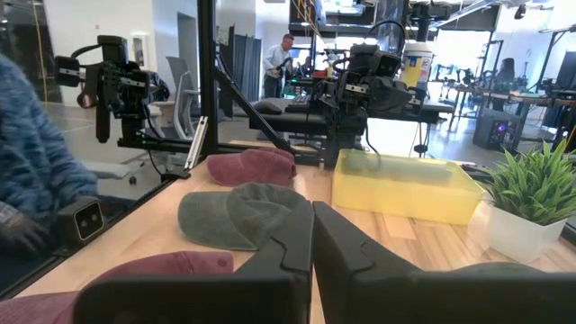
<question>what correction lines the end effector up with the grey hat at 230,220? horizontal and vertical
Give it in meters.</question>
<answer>Left: 0.090 meters, then down: 0.167 meters</answer>
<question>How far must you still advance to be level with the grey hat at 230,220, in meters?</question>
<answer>0.266 meters</answer>
